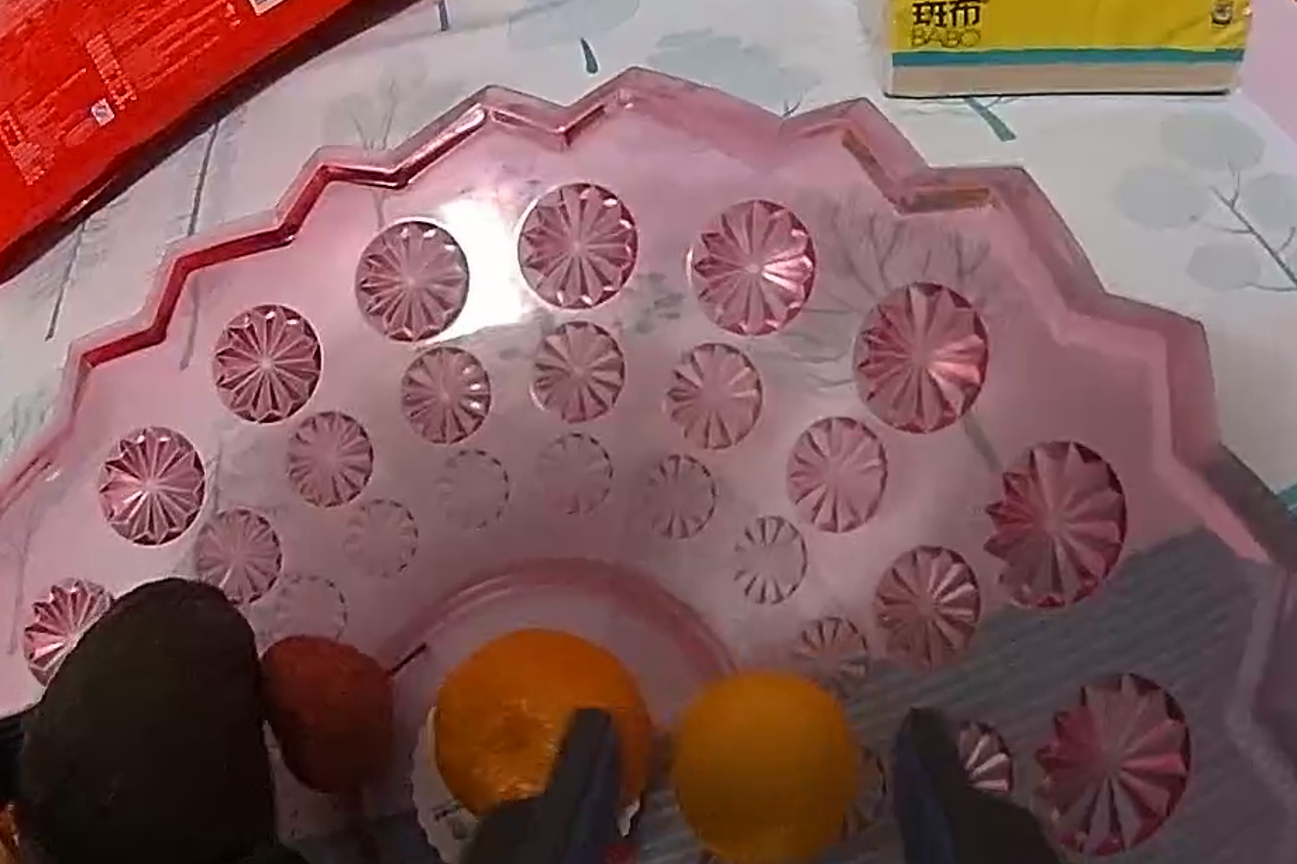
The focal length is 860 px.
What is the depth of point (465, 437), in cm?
20.0
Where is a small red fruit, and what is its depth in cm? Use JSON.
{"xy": [327, 708], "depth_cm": 15.8}
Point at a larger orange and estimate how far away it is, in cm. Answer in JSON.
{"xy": [526, 708], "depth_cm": 14.2}
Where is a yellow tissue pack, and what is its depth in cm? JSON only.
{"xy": [1049, 3], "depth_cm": 23.4}
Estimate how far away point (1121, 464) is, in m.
0.14
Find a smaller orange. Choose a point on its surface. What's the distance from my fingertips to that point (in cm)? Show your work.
Where the fingertips would meet: at (762, 743), depth ~ 12.9 cm
Smaller orange: at (769, 767), depth ~ 14.0 cm
Forward = object depth - fingertip depth = 14.0 - 12.9 = 1.1 cm
Right of the fingertips ~ 0.1 cm
Down from the fingertips ~ 0.7 cm
Total distance = sqrt(forward**2 + right**2 + down**2) = sqrt(1.1**2 + 0.1**2 + 0.7**2) = 1.3 cm
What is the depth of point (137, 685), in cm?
12.3
